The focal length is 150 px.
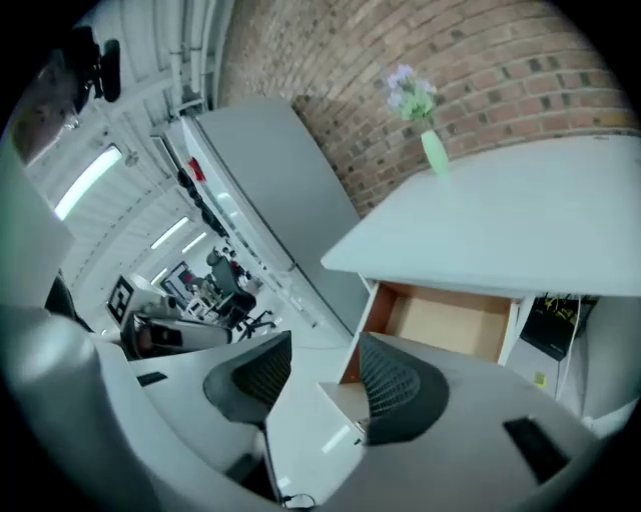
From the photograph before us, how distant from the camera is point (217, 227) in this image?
1.231 m

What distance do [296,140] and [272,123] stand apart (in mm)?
162

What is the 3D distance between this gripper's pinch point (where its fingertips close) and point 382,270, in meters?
0.146

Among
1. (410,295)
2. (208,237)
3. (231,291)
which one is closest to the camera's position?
(410,295)

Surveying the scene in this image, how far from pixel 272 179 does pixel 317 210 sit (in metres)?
0.278

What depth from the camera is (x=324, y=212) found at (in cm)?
81.0

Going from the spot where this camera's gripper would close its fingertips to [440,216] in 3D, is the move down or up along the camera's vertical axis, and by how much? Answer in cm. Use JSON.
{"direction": "up", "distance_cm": 12.7}

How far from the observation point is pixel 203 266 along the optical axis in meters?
4.005

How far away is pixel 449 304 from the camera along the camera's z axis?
30.2 centimetres

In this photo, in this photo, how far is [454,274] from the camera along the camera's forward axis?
134 millimetres

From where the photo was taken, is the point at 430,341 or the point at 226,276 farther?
the point at 226,276

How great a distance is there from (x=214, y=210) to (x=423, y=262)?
4.177ft

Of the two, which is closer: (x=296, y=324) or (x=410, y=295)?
(x=410, y=295)

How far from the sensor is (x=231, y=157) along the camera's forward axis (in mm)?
539

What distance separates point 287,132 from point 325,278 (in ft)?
2.747

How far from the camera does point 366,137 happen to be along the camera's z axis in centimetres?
63.5

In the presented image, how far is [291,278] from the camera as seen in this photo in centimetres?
71.5

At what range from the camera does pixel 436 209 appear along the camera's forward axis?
0.845 feet

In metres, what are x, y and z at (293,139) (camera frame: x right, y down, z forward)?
(-0.161, -0.650, 0.702)

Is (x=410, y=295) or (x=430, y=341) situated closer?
(x=430, y=341)

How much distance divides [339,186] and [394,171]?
1.097ft

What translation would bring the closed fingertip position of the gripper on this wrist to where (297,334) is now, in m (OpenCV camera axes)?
(-0.277, 0.821, 1.477)

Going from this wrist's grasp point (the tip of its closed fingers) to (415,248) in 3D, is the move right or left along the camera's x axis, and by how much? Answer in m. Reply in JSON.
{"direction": "right", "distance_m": 0.146}

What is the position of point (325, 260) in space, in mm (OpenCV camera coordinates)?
(4, 8, 342)

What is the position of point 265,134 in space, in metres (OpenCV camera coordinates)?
(-0.290, -0.624, 0.616)

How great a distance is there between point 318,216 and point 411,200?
50.6 cm

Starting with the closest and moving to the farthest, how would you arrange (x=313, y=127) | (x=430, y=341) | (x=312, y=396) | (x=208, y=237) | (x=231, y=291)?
(x=430, y=341) → (x=313, y=127) → (x=312, y=396) → (x=231, y=291) → (x=208, y=237)
